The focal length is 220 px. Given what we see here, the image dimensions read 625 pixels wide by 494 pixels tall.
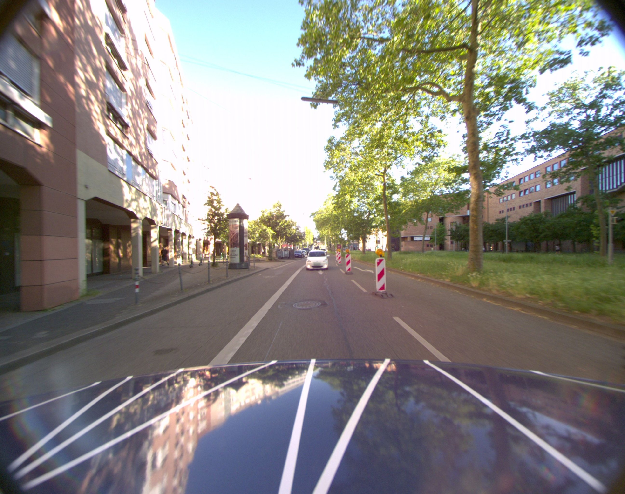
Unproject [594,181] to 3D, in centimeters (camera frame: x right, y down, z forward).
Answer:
(1849, -448, 1444)

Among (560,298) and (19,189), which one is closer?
(560,298)

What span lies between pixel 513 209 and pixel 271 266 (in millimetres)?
72067

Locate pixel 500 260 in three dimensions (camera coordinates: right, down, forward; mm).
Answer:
(15577, 921, 18335)

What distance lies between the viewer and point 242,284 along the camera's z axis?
11308mm

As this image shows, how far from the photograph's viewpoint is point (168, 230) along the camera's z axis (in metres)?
18.3

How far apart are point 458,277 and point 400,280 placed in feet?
7.92

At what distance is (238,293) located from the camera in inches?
345

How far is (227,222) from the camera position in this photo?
19.7 m

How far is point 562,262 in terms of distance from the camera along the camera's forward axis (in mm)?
14514

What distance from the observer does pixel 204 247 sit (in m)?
47.6

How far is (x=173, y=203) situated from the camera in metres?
20.0

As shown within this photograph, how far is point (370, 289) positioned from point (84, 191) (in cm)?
1050

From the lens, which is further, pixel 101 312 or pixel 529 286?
pixel 529 286

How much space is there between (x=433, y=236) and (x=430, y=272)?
6895 centimetres

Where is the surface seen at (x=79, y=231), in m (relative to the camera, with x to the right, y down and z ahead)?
(-7.42, -0.56, 6.94)

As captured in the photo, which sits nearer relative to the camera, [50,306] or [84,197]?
[50,306]

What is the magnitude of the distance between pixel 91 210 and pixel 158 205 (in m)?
5.51

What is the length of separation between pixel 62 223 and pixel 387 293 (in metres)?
10.0

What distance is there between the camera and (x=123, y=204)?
32.5ft

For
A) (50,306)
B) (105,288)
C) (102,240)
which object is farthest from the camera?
(102,240)

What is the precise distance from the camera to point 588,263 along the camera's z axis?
12855 mm

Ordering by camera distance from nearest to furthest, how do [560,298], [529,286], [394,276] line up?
[560,298] → [529,286] → [394,276]
